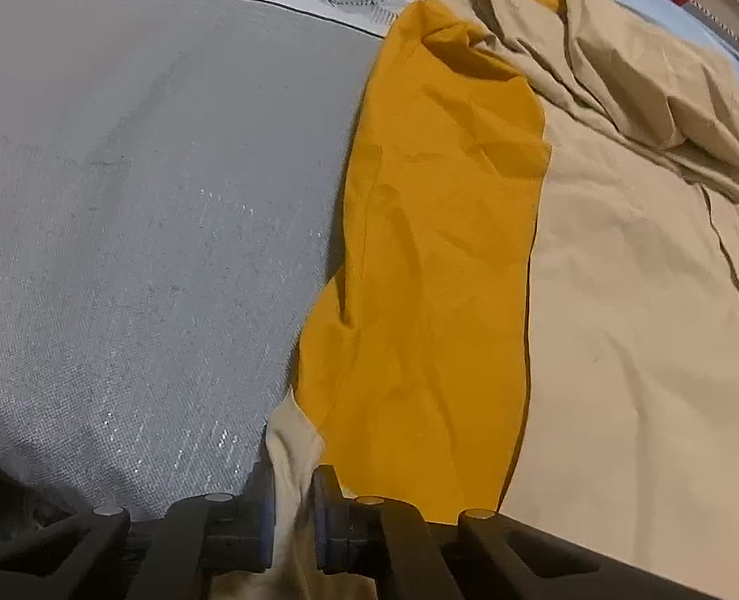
Could you estimate how far the grey bed cover near (39, 205) is from the camera (inches)?
8.0 inches
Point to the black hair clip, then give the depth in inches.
I'd need a view that shows the black hair clip, and this one doesn't.
